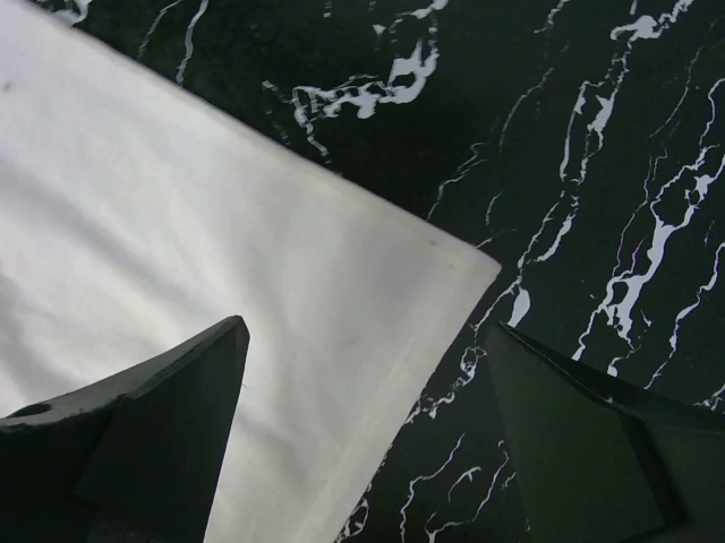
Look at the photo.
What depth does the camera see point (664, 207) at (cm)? ~21.8cm
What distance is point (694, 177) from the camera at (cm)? ~21.6cm
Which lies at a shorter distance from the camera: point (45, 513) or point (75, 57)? point (45, 513)
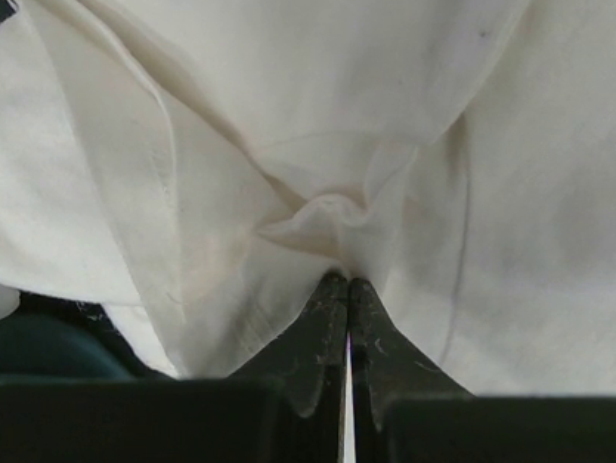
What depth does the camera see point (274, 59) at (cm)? ~13.2cm
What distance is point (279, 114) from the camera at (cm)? ~14.2cm
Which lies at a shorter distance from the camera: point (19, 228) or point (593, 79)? point (593, 79)
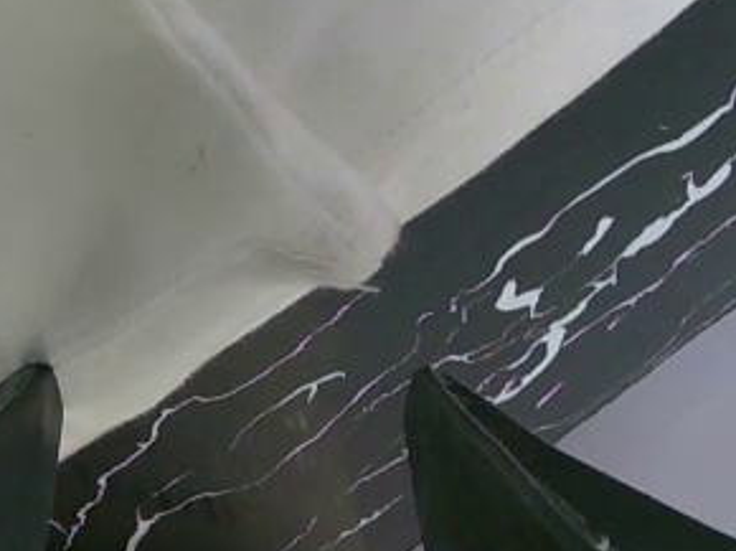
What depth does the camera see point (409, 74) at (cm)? ~14.4cm
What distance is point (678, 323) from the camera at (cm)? ~27.9cm
